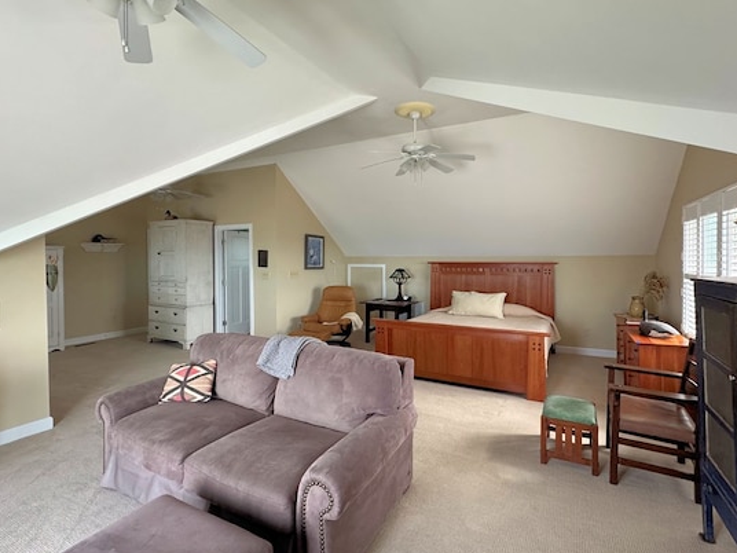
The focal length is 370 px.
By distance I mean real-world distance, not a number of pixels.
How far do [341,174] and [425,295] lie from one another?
253 cm

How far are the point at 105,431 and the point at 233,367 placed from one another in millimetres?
772

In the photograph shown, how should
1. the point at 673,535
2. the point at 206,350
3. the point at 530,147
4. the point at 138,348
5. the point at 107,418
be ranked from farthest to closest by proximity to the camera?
1. the point at 138,348
2. the point at 530,147
3. the point at 206,350
4. the point at 107,418
5. the point at 673,535

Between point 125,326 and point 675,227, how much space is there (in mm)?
8618

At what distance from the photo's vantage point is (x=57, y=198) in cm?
265

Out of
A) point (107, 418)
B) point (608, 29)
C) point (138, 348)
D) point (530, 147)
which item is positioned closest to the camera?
point (608, 29)

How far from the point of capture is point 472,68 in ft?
6.52

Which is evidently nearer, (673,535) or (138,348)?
(673,535)

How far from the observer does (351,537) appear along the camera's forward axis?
1702 millimetres

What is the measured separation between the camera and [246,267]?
22.3 ft

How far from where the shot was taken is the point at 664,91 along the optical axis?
4.65ft

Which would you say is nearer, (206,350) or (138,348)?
(206,350)

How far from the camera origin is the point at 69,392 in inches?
166

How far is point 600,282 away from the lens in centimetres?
510

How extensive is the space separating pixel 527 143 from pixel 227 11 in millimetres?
3167

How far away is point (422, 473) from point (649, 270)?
439 centimetres

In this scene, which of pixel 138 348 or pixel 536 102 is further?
pixel 138 348

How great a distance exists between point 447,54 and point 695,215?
301cm

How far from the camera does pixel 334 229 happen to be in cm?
665

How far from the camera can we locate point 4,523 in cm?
223

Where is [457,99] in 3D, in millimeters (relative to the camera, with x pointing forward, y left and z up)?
(3067, -769, 1520)

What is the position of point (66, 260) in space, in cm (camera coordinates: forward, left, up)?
(637, 487, 28)

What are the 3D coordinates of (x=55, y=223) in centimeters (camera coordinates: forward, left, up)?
(283, 224, 39)
